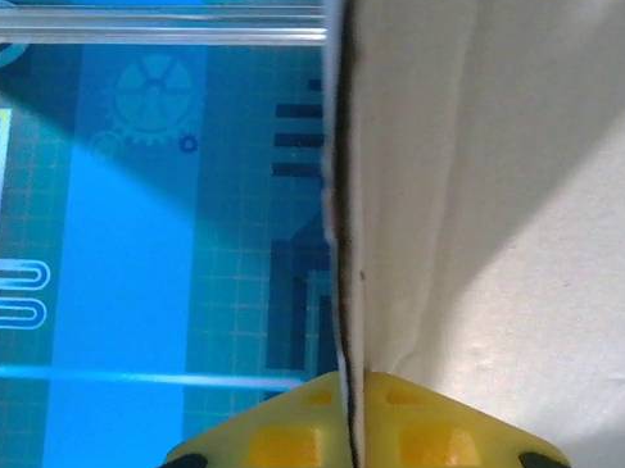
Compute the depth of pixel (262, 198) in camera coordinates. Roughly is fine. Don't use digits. Twenty-eight inches
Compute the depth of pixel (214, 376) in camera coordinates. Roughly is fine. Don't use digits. Twenty-eight inches
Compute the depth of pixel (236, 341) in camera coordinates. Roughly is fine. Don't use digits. Twenty-eight inches
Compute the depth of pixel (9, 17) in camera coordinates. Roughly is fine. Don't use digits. Twenty-nine inches
